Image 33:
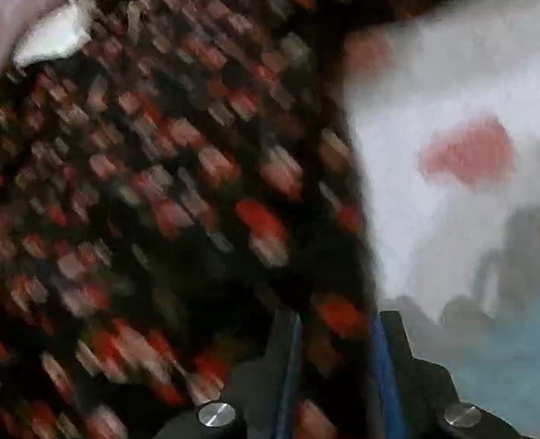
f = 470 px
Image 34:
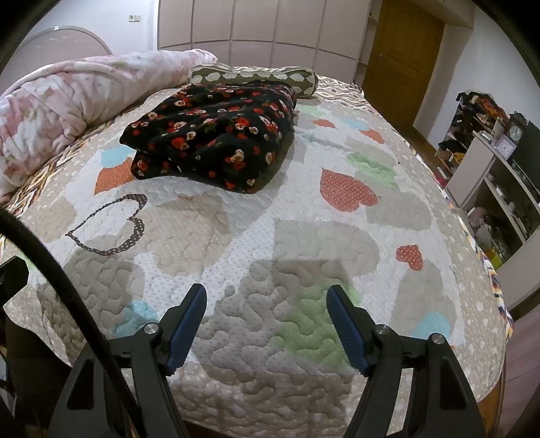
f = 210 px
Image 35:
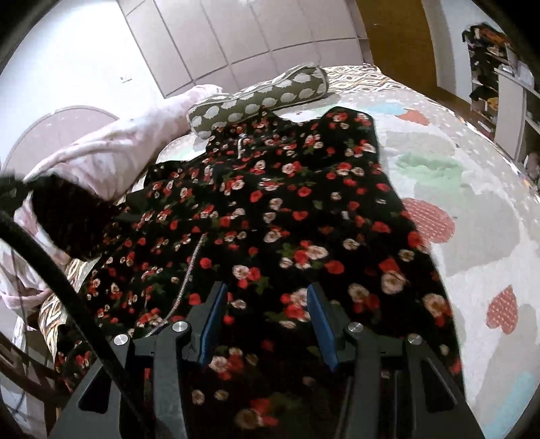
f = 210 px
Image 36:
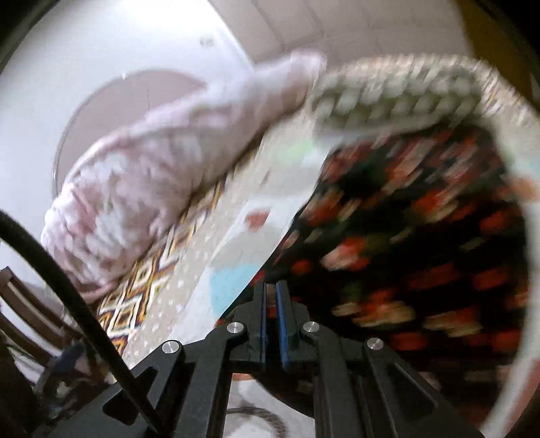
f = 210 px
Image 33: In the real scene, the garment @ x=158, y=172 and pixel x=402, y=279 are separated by one hundred eighty millimetres, point to point.
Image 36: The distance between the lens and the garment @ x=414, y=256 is one hundred six millimetres.
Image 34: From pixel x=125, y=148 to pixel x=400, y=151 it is six hundred fifty millimetres.
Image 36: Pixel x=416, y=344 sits seventy-eight millimetres from the camera.
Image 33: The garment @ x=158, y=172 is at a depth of three hundred seven millimetres.
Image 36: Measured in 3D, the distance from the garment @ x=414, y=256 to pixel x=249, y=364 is one hundred thirteen millimetres.
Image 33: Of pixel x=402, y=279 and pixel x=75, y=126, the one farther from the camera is pixel x=75, y=126.
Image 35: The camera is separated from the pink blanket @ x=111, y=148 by four hundred sixty-four millimetres.
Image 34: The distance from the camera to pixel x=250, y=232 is two hundred twenty-three millimetres.
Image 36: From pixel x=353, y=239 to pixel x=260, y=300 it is seventy-five millimetres.
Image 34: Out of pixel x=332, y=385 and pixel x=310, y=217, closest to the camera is pixel x=332, y=385.
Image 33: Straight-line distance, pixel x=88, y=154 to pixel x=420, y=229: two hundred eighty-five millimetres.
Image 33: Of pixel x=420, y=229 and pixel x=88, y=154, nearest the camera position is pixel x=420, y=229.
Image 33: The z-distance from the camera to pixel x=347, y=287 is two hundred three millimetres.
